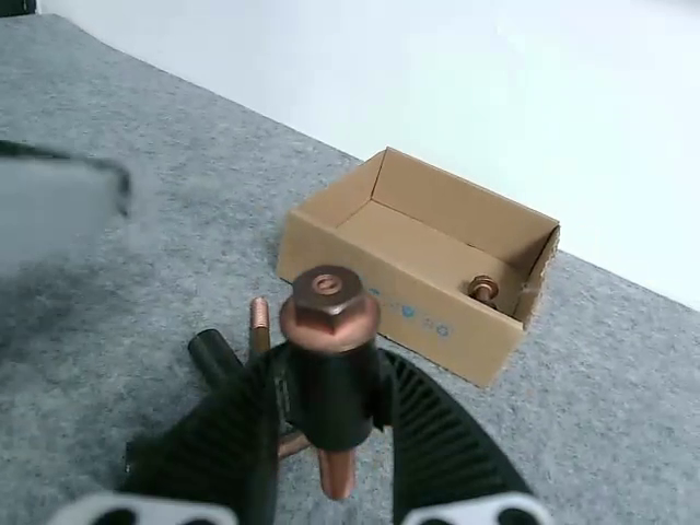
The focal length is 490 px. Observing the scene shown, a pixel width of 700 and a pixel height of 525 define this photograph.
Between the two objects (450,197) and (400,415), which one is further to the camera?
(450,197)

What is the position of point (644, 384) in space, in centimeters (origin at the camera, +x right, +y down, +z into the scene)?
(18.4, 7.9, 32.3)

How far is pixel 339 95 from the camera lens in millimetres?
486

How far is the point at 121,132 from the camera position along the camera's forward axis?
1.406 feet

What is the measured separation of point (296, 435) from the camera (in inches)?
8.74

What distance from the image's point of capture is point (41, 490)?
0.186 metres

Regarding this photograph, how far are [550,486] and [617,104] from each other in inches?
11.37

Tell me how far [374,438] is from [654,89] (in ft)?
1.067

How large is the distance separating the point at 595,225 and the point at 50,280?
0.406m

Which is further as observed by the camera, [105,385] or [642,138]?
[642,138]

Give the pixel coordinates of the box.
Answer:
(416,264)

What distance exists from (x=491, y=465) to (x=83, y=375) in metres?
0.212

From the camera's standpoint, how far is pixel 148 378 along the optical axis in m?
0.237

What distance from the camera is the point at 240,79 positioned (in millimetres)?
530

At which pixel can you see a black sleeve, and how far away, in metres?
(329, 399), 0.106 metres

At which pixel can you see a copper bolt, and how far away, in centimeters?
(326,310), 9.1 centimeters

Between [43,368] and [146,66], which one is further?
[146,66]

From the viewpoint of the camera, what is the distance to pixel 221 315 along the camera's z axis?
283mm

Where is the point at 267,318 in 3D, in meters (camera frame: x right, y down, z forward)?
(-0.055, 0.032, 0.282)

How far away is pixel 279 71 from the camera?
1.654 ft
